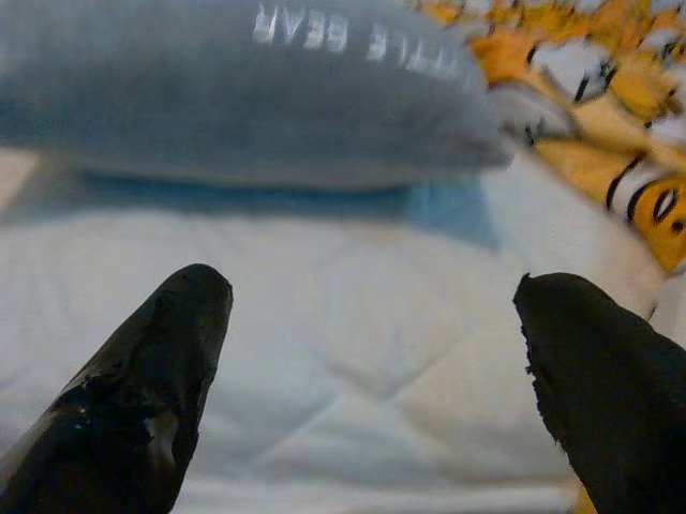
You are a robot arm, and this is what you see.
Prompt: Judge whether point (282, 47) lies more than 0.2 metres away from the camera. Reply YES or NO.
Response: YES.

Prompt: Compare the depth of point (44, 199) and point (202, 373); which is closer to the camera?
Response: point (202, 373)

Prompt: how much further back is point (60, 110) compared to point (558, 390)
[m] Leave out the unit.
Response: 0.19

